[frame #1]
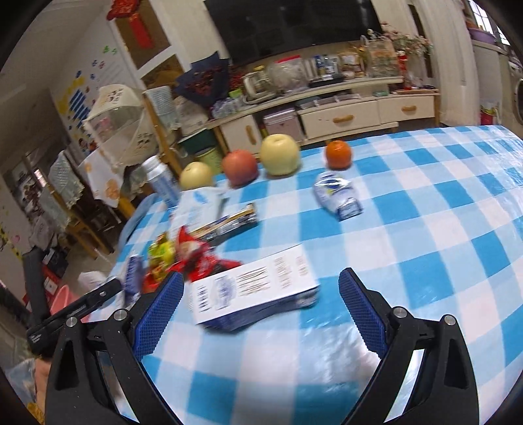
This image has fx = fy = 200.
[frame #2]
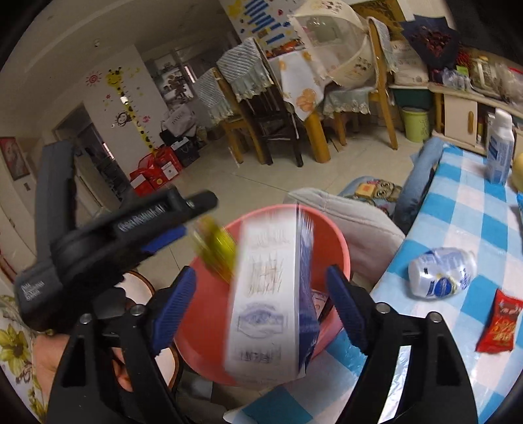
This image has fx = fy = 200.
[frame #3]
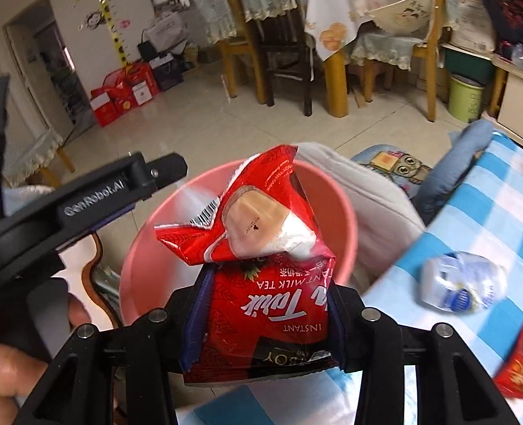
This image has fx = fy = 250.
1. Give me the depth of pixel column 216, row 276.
10.1 centimetres
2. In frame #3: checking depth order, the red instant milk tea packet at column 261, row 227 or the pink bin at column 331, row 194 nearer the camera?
The red instant milk tea packet
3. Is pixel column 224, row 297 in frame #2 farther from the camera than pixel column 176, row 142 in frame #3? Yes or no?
No
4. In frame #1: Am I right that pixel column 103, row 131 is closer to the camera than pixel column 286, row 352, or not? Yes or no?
No
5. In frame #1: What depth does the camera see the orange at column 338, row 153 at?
31.7 centimetres
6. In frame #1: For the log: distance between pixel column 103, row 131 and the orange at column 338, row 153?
145.8 centimetres
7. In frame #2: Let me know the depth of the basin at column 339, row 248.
18.2 centimetres
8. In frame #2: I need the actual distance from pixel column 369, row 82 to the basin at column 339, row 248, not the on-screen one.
130.5 centimetres
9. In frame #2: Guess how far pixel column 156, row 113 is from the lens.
250.1 centimetres
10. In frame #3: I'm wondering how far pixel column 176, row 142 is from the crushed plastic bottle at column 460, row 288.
159.1 centimetres
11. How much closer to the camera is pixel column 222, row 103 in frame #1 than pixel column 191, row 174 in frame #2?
114.6 centimetres
